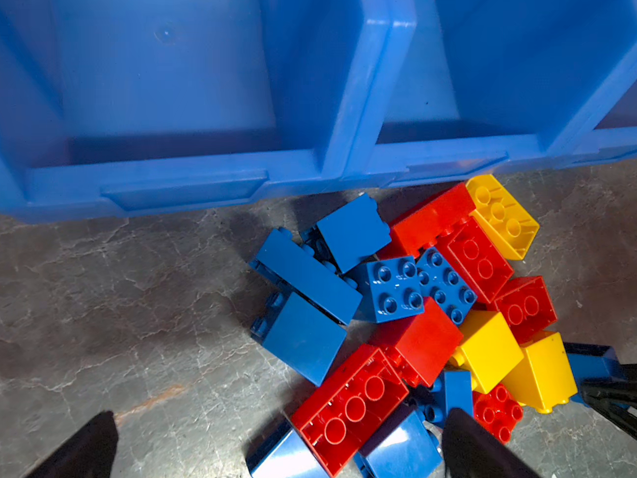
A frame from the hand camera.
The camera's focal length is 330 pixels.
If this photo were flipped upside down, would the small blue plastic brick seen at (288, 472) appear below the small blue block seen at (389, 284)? no
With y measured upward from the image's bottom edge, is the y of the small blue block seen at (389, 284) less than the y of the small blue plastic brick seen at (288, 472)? no
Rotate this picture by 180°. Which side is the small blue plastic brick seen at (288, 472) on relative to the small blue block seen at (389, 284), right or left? right
